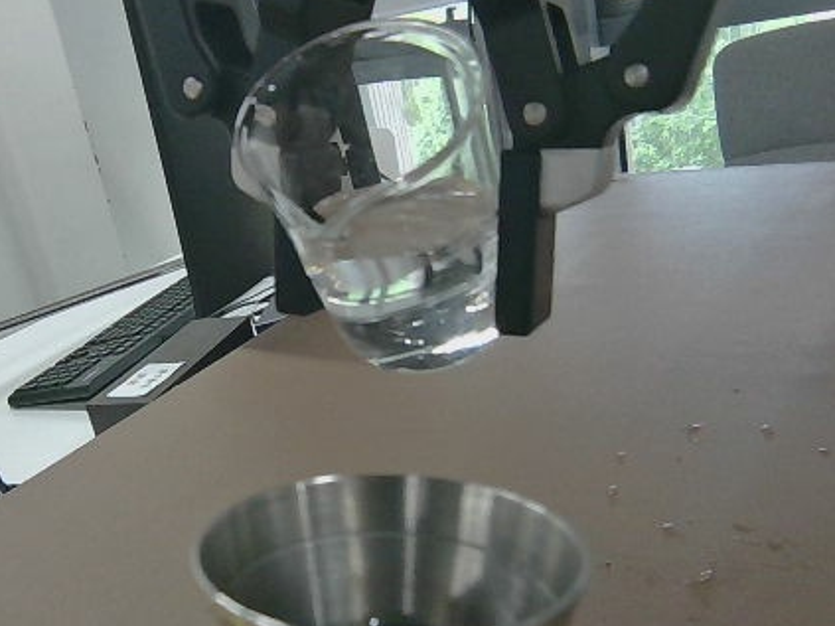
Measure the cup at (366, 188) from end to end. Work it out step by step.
Physical size ≈ 6.5 cm
Edges: (366, 22), (366, 358)
Size in pixels = 358 − 22 = 336 px
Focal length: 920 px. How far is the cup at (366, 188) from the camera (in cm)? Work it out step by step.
Distance from the camera = focal length × physical size ÷ size in pixels = 920 × 6.5 ÷ 336 = 17.8 cm
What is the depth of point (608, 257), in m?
0.908
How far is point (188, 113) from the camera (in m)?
0.200
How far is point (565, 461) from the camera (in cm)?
56.9
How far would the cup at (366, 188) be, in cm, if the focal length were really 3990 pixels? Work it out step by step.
Distance from the camera = focal length × physical size ÷ size in pixels = 3990 × 6.5 ÷ 336 = 77.2 cm
